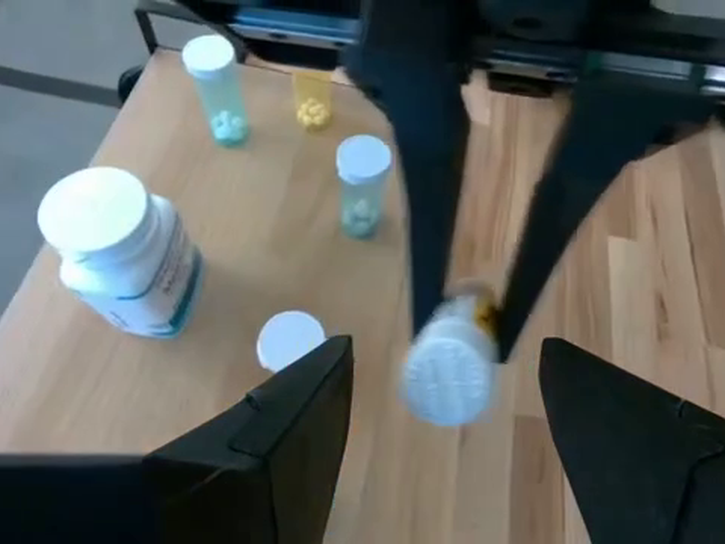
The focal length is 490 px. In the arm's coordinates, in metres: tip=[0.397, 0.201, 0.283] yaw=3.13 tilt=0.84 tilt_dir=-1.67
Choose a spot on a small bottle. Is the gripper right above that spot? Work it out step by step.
Small bottle: pixel (111, 225)
Where the gripper would land: (387, 481)
Offset right in the picture ≈ -0.120 m
Offset up in the picture ≈ 0.069 m
Picture right, in the arm's axes = (cos(yaw), sin(yaw)) = (cos(3.13), sin(3.13)) = (-1.000, 0.012)
Picture up, in the arm's axes = (-sin(yaw), cos(yaw)) = (-0.012, -1.000)
Move = offset right * picture right + offset up * picture up = -0.120 * (-1.000, 0.012) + 0.069 * (-0.012, -1.000) = (0.119, -0.070) m
Goal = tip + move = (0.397, 0.201) + (0.119, -0.070) = (0.516, 0.131) m
Distance to move = sqrt(0.119^2 + (-0.070)^2) = 0.138 m
Lined up (within 0.02 m)? 0.138 >= 0.02, so no
